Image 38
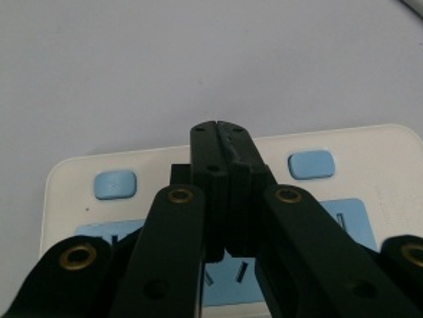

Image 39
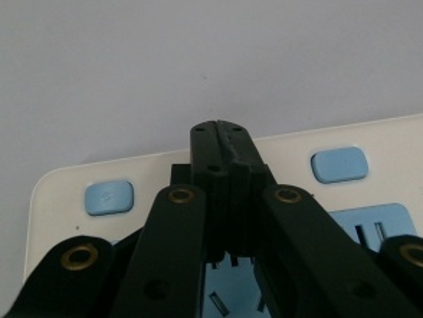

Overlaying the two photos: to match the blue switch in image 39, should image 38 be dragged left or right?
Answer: Right
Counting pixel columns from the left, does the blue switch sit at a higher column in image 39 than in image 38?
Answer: Yes
